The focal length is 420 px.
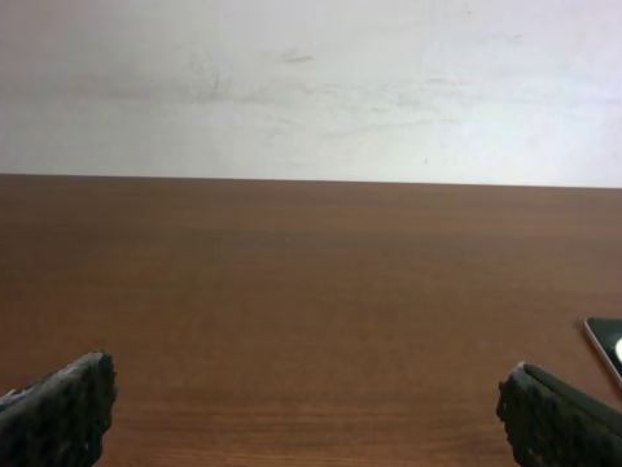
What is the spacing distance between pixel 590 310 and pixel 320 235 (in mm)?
273

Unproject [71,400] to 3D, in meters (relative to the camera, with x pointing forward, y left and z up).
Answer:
(0.079, 0.045, -0.031)

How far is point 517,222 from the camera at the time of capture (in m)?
0.511

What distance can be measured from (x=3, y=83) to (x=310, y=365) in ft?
1.904

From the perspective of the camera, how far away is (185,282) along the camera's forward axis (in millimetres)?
406

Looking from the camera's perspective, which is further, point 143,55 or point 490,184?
point 490,184

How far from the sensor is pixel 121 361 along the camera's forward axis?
320 millimetres

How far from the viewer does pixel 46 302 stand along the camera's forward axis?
14.91 inches

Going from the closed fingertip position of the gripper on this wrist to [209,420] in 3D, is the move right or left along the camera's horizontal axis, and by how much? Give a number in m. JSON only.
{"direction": "left", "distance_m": 0.067}

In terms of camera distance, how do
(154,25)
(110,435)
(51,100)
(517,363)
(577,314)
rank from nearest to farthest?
(110,435)
(517,363)
(577,314)
(154,25)
(51,100)

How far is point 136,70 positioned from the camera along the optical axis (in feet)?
1.835

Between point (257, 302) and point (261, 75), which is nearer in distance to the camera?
point (257, 302)

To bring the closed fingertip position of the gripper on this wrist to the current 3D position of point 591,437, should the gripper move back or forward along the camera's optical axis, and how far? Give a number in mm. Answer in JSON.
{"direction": "back", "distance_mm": 26}

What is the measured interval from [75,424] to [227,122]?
54.6 centimetres

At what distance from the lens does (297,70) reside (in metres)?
0.549

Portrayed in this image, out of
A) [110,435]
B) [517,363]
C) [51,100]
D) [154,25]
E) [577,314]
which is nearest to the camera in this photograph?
[110,435]

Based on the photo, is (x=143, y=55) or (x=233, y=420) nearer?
(x=233, y=420)

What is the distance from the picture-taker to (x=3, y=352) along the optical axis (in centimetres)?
32.6

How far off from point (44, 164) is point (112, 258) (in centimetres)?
30.1

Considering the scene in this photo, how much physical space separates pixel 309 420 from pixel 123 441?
0.382 ft

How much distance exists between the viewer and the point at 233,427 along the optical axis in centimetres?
27.1

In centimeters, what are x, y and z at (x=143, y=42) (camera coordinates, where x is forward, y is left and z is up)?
(54.2, 21.6, 24.6)

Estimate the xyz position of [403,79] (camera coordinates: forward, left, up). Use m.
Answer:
(0.548, -0.121, 0.201)

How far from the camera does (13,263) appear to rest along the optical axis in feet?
1.417

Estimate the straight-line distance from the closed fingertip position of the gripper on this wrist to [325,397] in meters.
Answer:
0.212

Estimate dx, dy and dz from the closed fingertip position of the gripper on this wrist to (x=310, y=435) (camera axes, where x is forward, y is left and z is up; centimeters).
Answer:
(17.1, 0.1, -9.4)

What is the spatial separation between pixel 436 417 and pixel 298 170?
0.414 meters
